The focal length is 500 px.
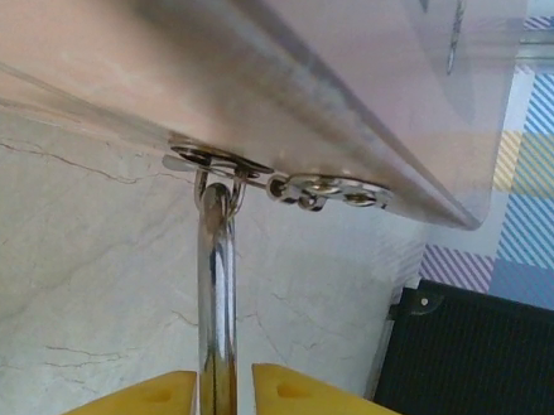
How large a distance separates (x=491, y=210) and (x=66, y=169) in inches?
25.56

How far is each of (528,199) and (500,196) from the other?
32 mm

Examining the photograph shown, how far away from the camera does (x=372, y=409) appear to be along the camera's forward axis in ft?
0.243

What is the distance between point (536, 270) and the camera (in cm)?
63.6

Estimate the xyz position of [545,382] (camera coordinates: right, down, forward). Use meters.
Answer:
(0.215, 0.142, 0.424)

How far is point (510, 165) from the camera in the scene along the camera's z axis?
2.264 ft

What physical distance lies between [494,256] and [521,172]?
0.120 m

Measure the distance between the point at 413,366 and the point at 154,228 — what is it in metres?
0.378

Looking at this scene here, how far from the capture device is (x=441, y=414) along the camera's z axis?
17.46 inches

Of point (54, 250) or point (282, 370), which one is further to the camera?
point (54, 250)

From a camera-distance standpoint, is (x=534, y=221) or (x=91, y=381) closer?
(x=91, y=381)

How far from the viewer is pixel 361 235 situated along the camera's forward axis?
0.365 metres

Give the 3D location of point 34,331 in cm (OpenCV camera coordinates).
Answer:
(-6.1, 3.1, 11.8)

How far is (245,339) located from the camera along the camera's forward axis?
8.92 inches

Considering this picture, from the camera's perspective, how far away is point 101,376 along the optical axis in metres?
0.143

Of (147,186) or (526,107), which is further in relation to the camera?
(526,107)

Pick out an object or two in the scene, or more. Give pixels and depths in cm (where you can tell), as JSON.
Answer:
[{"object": "hasp", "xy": [239, 169]}, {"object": "padlock", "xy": [218, 280], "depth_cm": 8.2}]

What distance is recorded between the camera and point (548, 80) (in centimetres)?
71.3
